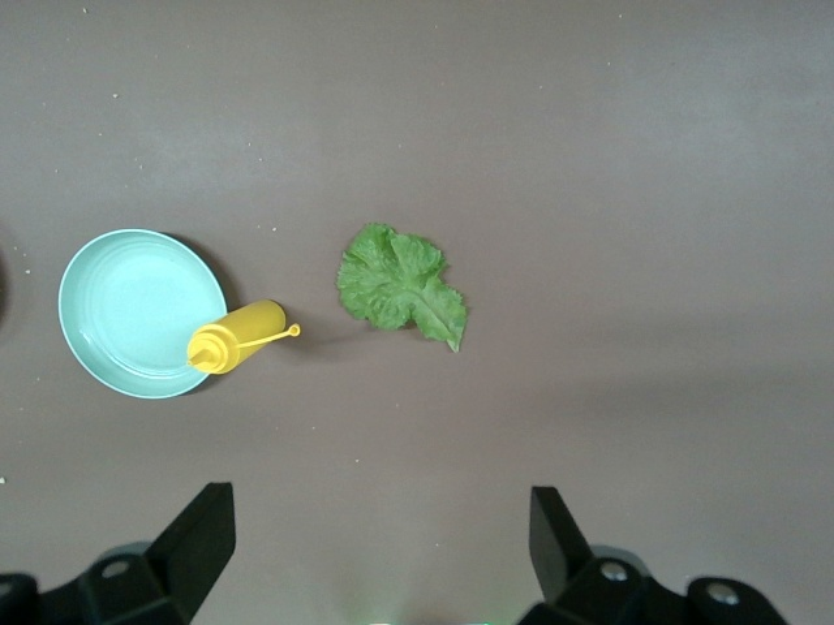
Input: Could you tell me the width of the green lettuce leaf, in centimetres?
Output: I'd put it at 14.1 cm.
Input: Tell me the distance from the camera to the yellow squeeze bottle. Use centimetres.
Output: Around 44.0 cm.
